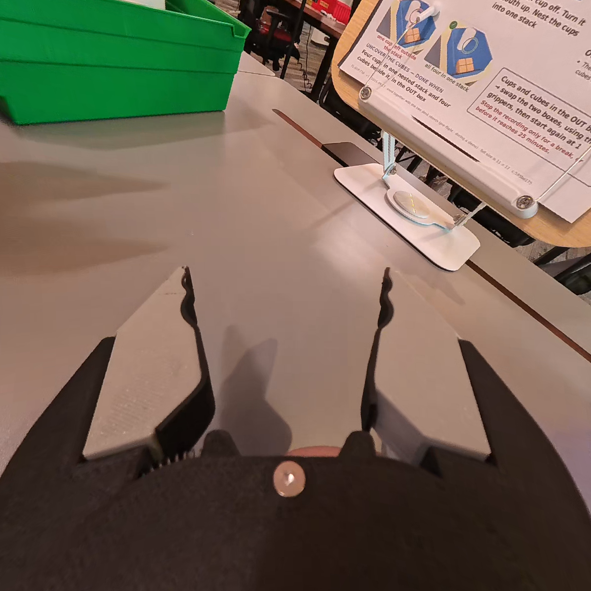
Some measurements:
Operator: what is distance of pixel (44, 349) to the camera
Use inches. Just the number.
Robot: 5.7
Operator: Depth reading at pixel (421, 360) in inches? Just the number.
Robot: 3.2
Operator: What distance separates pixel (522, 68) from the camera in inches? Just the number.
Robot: 9.6
